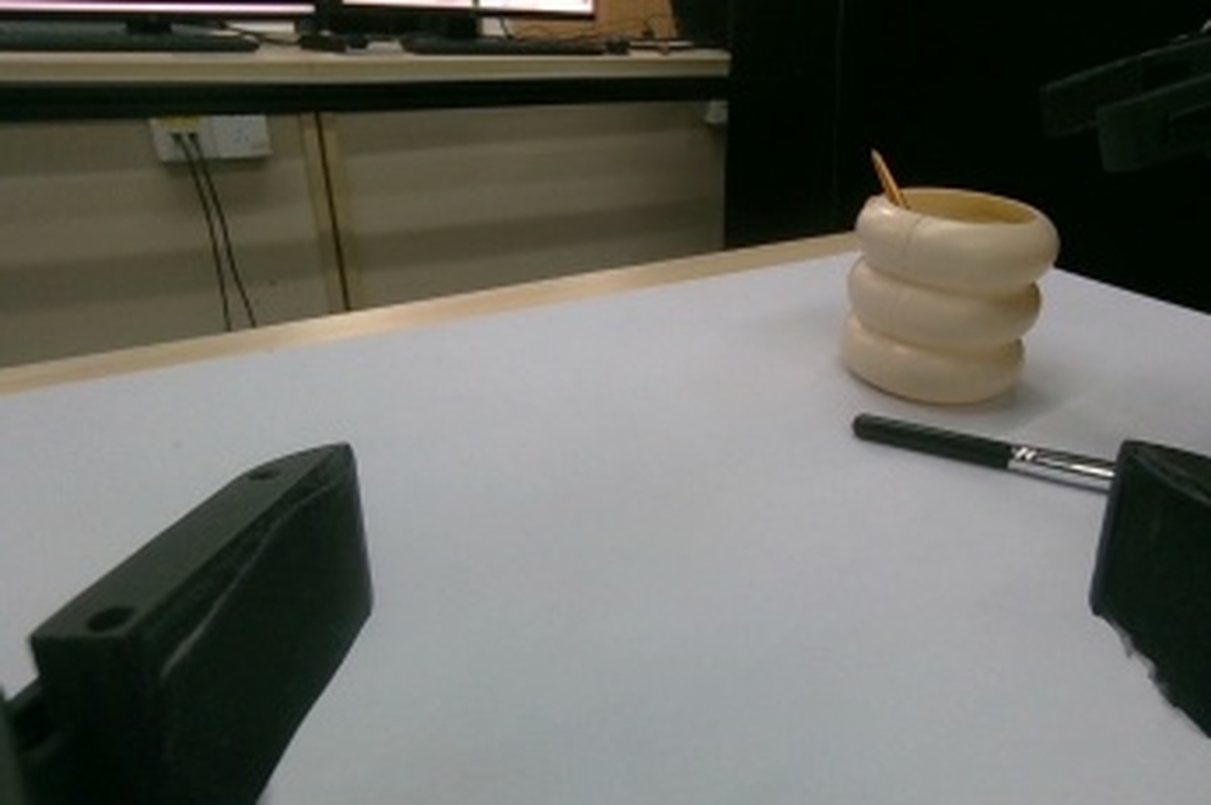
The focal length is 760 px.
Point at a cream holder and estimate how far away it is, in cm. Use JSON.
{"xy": [957, 250], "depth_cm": 37.0}
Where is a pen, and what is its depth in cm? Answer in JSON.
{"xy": [1079, 470], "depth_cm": 34.9}
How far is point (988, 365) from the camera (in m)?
0.401
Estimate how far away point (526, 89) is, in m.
1.189
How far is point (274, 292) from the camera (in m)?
1.444
